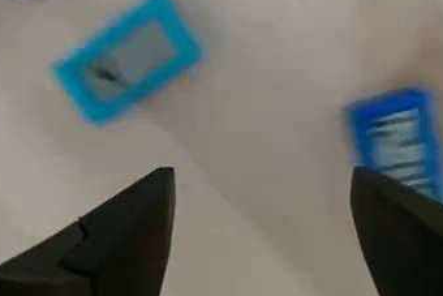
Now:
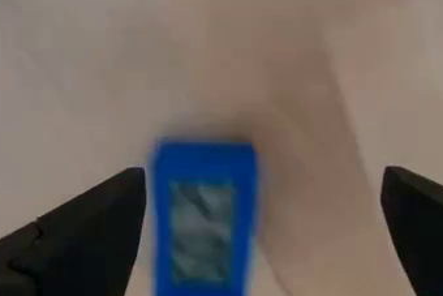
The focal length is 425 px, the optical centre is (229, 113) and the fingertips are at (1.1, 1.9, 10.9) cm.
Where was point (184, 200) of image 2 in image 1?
[377, 136]
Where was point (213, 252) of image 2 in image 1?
[411, 171]
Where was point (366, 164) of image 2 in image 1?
out of view
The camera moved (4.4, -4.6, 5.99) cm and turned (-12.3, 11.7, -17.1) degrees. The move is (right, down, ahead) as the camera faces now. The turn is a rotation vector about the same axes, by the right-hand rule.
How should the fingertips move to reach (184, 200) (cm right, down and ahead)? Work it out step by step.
In image 1: (377, 136)
Lens distortion: small
Without the rotation = (377, 136) rotated by (12.3, -11.7, 17.1) degrees = (287, 75)
Parallax in y = 75 − 200 = -125 px
Pixels from centre = 75 − 113 = -38 px
Depth = (focal length × move down − pixels from centre × move ahead) / parallax = (425 × (-4.6) − (-38) × 5.99) / (-125) = (-1955 − (-227.62)) / (-125) = -1727.38 / (-125) = 13.8 cm
Right of the camera = (x − centre x) × depth / focal length = (184 − 229) × 13.8 / 425 = -1.5 cm
Down from the camera = (y − centre y) × depth / focal length = (200 − 113) × 13.8 / 425 = 2.8 cm
Offset = (right, down, depth) − fingertips = (-1.5, 2.8, 13.8) − (1.1, 1.9, 10.9) = (-2.6, 0.9, 2.9) cm
Is that point where the fingertips would close? no
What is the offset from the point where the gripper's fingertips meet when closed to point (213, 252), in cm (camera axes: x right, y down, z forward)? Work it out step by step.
In image 1: (411, 171)
Lens distortion: small
Without the rotation = (411, 171) rotated by (12.3, -11.7, 17.1) degrees = (304, 114)
Parallax in y = 114 − 252 = -138 px
Pixels from centre = 114 − 113 = 1 px
Depth = (focal length × move down − pixels from centre × move ahead) / parallax = (425 × (-4.6) − 1 × 5.99) / (-138) = (-1955 − 5.99) / (-138) = -1960.99 / (-138) = 14.2 cm
Right of the camera = (x − centre x) × depth / focal length = (213 − 229) × 14.2 / 425 = -0.5 cm
Down from the camera = (y − centre y) × depth / focal length = (252 − 113) × 14.2 / 425 = 4.6 cm
Offset = (right, down, depth) − fingertips = (-0.5, 4.6, 14.2) − (1.1, 1.9, 10.9) = (-1.6, 2.7, 3.3) cm
Is that point where the fingertips would close? no
